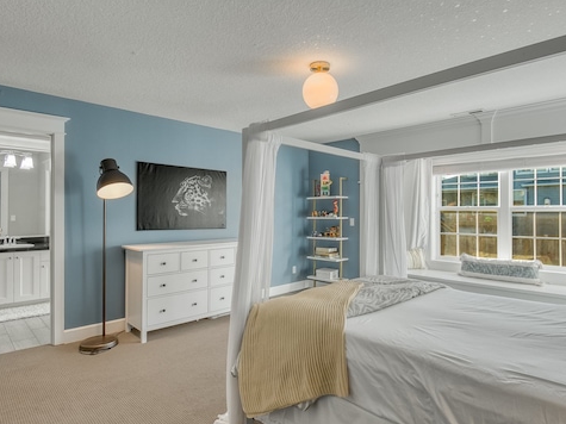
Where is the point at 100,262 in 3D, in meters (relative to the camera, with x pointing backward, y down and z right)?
(-3.83, 0.54, -1.94)

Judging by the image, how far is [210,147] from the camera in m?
4.74

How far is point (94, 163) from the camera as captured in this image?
3.79 metres

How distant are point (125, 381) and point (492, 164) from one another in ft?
14.1

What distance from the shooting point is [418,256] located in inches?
178

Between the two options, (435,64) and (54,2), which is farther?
(435,64)

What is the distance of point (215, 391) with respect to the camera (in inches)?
105

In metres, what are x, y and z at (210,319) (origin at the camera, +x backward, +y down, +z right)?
(-4.39, 1.33, -0.89)

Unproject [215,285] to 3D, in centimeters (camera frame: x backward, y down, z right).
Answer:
(-416, 85, -79)

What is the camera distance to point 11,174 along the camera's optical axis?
17.8 ft

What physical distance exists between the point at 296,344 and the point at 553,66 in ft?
8.93

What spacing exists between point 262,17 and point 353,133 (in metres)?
3.14

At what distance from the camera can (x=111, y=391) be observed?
2652 millimetres

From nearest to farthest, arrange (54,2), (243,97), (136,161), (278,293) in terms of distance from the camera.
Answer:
(54,2), (243,97), (136,161), (278,293)

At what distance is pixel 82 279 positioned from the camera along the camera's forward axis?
3.71 m

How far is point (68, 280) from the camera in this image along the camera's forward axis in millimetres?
3627

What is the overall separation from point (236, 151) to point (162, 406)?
3.37m

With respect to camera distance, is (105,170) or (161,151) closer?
(105,170)

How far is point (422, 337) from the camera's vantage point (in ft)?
5.51

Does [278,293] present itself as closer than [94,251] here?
No

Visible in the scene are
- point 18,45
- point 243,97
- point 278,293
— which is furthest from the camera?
point 278,293

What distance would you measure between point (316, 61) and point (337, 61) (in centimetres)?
16

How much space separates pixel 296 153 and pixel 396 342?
4370 millimetres
